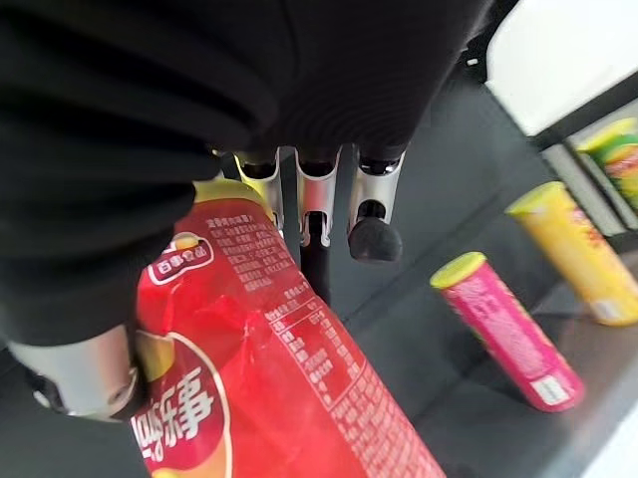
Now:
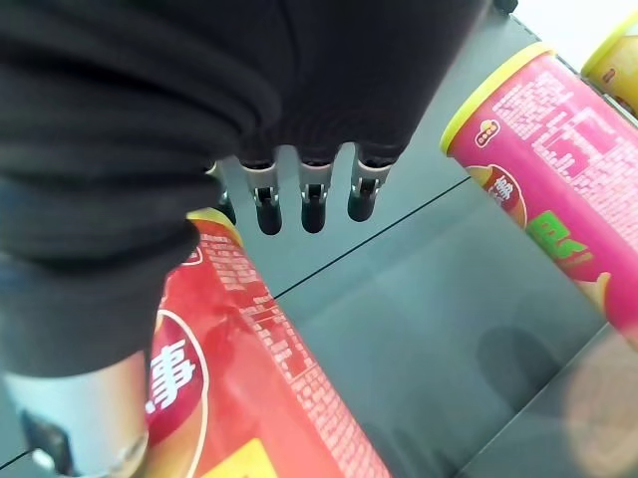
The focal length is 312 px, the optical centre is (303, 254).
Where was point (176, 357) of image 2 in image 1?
moved
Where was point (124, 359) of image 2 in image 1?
on the gripper
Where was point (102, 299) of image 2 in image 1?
on the gripper
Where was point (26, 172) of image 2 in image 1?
on the gripper
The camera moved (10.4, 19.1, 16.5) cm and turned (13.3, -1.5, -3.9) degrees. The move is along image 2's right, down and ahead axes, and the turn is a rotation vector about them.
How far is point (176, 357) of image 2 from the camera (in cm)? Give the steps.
Match in image 1: it moved, so can't triangulate
Depth by eye ≈ 8.9 cm
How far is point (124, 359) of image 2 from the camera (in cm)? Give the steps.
Match in image 1: it moves with the camera, so can't triangulate
Depth by eye ≈ 6.9 cm
